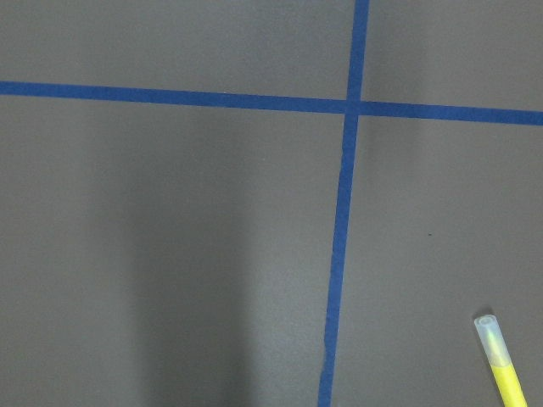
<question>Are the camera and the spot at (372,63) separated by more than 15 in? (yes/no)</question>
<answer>no</answer>
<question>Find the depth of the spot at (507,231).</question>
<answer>0.29 m</answer>
